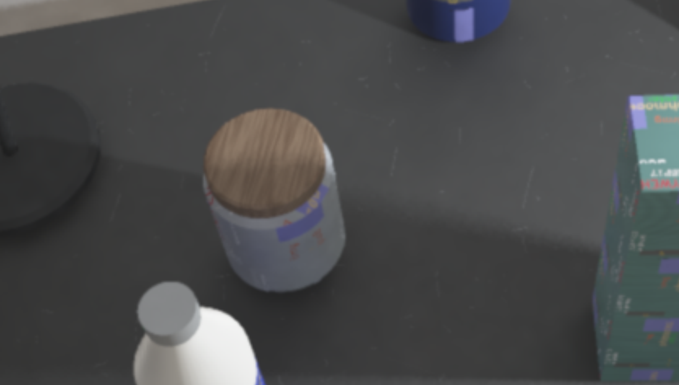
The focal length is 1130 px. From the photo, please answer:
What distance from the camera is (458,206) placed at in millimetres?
818

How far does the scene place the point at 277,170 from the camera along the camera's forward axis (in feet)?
2.350

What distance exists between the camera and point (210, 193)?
73.2cm

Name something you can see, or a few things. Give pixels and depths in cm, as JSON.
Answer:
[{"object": "jar", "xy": [274, 199], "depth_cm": 70.4}]

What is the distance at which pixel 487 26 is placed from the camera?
0.889 metres

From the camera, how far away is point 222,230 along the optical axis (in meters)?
0.748

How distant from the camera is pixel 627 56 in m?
0.877
